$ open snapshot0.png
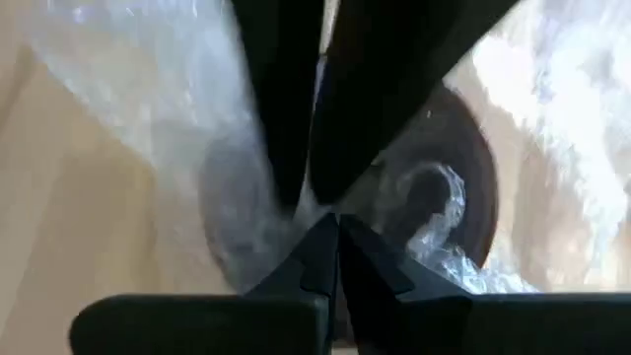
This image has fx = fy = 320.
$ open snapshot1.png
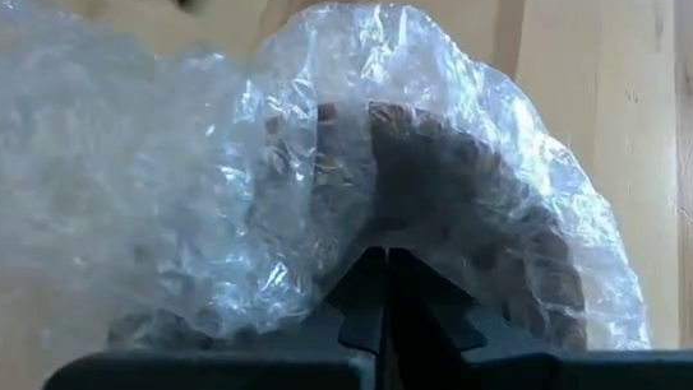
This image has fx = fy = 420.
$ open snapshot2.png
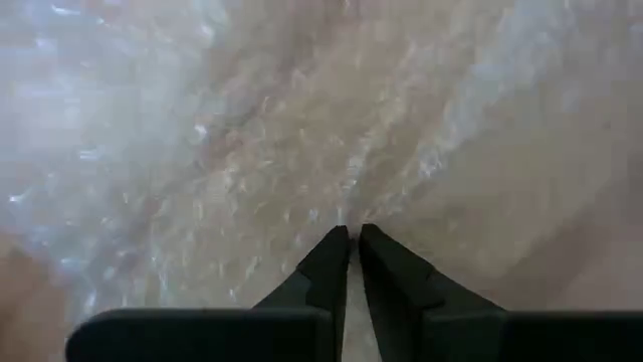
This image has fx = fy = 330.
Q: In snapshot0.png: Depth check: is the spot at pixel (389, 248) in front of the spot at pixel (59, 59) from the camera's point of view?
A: Yes.
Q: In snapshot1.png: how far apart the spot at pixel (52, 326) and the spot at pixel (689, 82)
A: 0.276 m.
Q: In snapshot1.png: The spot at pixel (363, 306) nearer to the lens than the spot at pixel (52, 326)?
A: Yes.
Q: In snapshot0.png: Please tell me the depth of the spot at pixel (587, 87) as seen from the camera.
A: 0.193 m.
